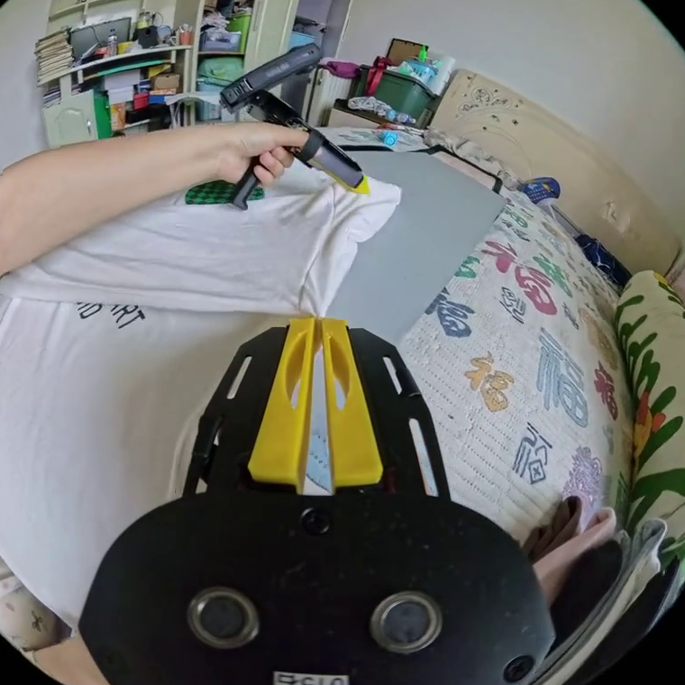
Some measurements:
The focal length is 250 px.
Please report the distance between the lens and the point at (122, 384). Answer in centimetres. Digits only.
17.3
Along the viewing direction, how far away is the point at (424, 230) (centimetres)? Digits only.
48.1
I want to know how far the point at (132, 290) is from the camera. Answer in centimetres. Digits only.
21.7
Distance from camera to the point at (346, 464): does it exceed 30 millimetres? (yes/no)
Yes.
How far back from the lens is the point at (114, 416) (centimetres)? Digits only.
15.7
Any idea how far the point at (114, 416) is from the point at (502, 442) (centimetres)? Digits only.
40.1
